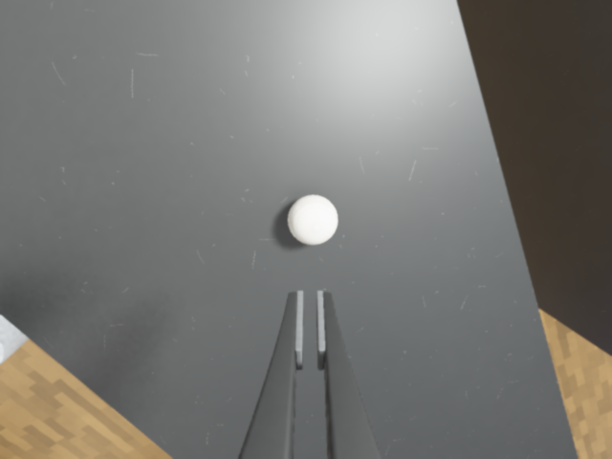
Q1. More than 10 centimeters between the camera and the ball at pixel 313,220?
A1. yep

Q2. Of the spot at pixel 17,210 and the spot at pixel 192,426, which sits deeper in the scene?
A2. spot at pixel 192,426

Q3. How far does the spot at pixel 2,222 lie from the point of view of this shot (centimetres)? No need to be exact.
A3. 32

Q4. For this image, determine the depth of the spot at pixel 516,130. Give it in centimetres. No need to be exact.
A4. 67

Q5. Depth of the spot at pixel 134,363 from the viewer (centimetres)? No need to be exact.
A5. 40

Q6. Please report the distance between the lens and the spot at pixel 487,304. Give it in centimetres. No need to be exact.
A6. 45

